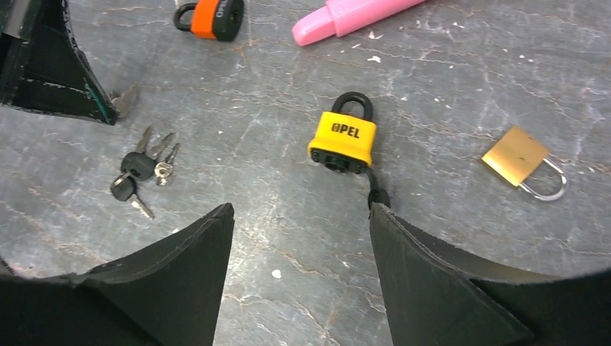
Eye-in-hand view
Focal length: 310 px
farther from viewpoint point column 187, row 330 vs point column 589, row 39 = point column 589, row 39
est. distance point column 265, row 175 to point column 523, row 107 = 215 mm
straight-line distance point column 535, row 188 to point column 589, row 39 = 133 mm
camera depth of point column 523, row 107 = 244 mm
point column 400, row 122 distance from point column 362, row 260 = 117 mm
